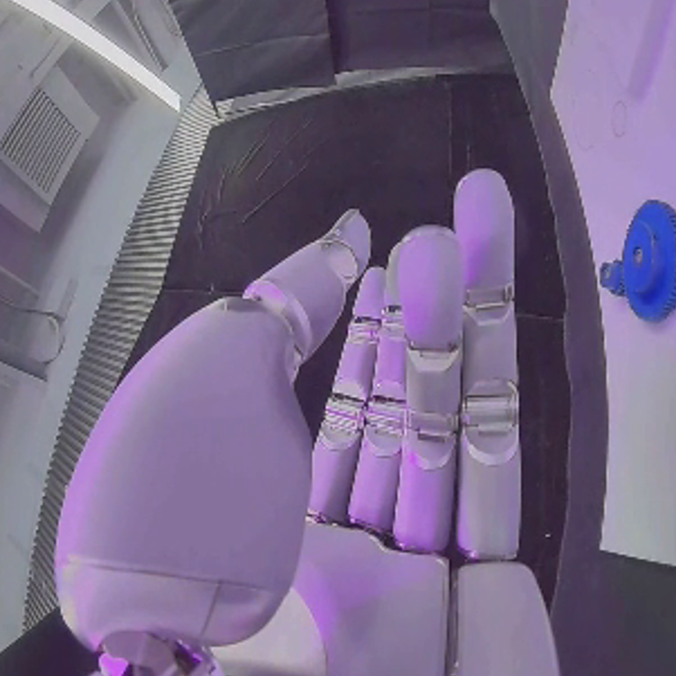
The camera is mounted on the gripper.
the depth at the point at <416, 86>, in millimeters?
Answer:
951 millimeters.
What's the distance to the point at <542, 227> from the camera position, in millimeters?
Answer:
716 millimeters.
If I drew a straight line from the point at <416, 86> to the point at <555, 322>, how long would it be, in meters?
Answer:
0.769 meters.
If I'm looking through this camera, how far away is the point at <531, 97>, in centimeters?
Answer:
29.0 centimeters.
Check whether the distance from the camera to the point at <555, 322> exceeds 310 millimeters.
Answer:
Yep.
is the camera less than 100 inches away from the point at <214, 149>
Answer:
Yep.
